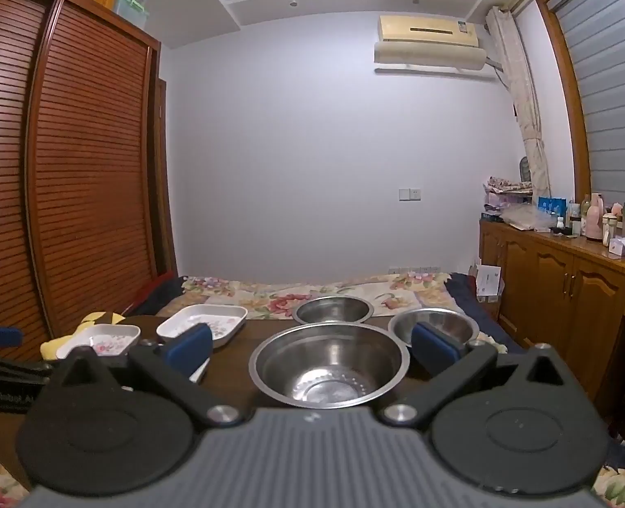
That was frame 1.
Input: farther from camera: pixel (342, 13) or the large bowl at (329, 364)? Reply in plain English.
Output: As for pixel (342, 13) and the large bowl at (329, 364), the farther away is pixel (342, 13).
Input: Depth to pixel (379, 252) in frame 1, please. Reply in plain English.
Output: Looking through the camera, pixel (379, 252) in frame 1 is about 2.3 m away.
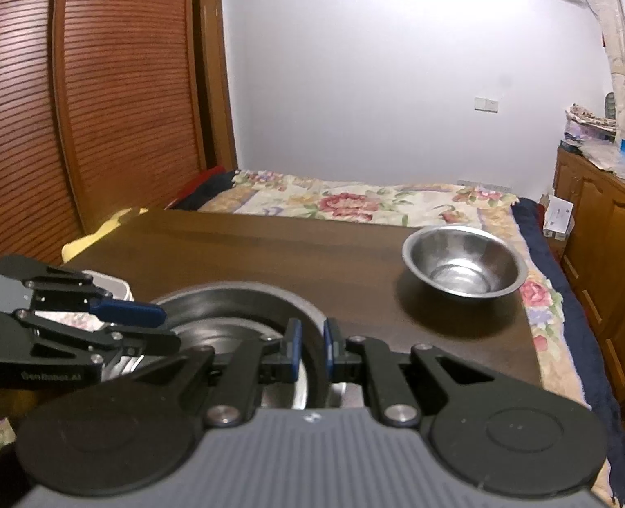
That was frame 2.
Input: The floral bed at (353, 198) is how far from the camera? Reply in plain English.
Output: The image puts the floral bed at (353, 198) at a depth of 1.3 m.
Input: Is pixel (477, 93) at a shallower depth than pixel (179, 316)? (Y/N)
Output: N
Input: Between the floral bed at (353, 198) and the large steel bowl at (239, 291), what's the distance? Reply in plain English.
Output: The large steel bowl at (239, 291) lies at a distance from the floral bed at (353, 198) of about 1.2 m.
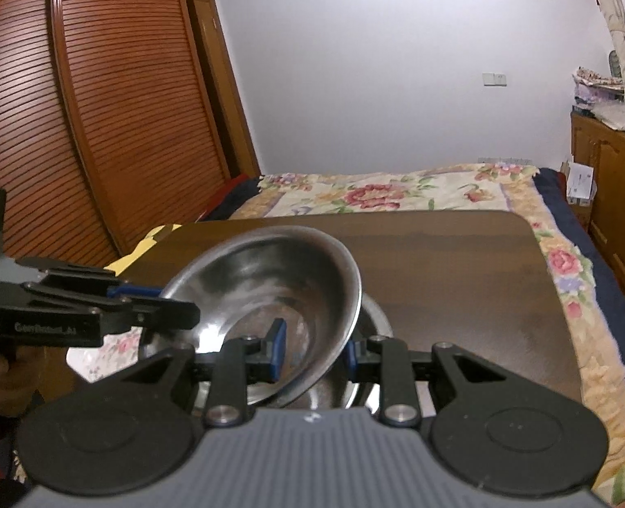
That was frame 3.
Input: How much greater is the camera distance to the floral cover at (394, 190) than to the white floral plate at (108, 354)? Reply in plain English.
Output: The floral cover at (394, 190) sits deeper in the scene than the white floral plate at (108, 354), by 1.0 m.
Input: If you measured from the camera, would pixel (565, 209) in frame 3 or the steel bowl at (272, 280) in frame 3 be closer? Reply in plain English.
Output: Of pixel (565, 209) in frame 3 and the steel bowl at (272, 280) in frame 3, nearest the camera position is the steel bowl at (272, 280) in frame 3.
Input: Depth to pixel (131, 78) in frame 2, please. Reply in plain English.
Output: The scene depth at pixel (131, 78) in frame 2 is 0.9 m.
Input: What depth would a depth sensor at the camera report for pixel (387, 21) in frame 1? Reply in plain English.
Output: Pixel (387, 21) in frame 1 appears at a camera distance of 1.8 m.
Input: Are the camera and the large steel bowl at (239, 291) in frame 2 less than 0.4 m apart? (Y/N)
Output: Y
